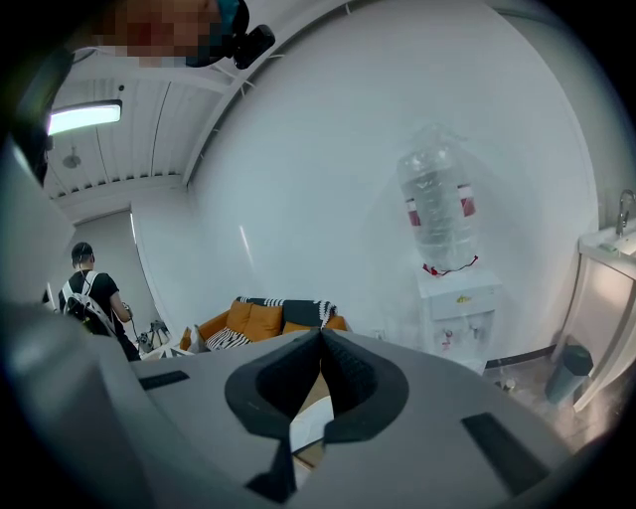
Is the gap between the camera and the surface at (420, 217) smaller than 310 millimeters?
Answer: No
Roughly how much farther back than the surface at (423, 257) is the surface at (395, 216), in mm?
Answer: 160 millimeters
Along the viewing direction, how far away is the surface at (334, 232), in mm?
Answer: 889 millimeters
